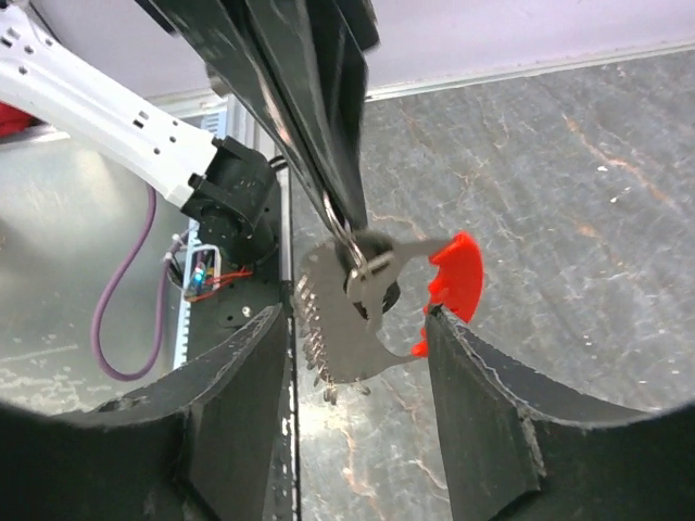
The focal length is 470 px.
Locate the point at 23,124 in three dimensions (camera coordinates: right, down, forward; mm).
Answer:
(-495, -209, 727)

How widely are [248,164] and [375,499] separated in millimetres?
326

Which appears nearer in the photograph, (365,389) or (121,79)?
(365,389)

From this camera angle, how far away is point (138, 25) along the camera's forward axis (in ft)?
2.11

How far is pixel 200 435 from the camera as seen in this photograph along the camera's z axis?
7.1cm

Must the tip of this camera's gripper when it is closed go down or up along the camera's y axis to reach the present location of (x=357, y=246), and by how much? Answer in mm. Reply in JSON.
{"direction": "up", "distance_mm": 23}

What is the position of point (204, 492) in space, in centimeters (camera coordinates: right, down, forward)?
(-2.2, 3.6, 7.3)

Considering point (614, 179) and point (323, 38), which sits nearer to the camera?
point (323, 38)

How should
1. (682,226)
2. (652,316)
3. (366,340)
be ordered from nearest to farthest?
1. (366,340)
2. (652,316)
3. (682,226)

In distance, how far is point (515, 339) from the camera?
462 mm

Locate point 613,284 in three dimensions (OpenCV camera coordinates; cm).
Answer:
(27.5, 2.5, 47.6)

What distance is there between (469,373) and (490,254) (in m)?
0.44

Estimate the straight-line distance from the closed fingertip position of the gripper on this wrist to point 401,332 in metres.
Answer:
0.34

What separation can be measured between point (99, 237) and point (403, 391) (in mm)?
429

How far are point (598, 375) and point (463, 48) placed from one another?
0.51 metres

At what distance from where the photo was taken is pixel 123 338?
0.52 meters

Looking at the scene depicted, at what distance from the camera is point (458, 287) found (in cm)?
21.7

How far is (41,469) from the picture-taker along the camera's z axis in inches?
1.64

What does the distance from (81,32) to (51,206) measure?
9.62 inches

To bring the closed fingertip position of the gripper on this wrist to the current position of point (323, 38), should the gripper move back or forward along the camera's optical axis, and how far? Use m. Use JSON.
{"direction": "forward", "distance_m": 0.031}

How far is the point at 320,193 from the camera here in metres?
0.17

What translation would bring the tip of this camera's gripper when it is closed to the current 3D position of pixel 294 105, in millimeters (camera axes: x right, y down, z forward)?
(-20, -69, 10)

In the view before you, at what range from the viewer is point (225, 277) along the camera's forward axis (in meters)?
0.54

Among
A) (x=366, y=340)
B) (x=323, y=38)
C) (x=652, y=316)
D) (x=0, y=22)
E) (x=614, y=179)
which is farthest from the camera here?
(x=614, y=179)

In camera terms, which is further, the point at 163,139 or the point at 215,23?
the point at 163,139

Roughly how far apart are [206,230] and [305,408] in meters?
0.20

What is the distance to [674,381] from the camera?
420 millimetres
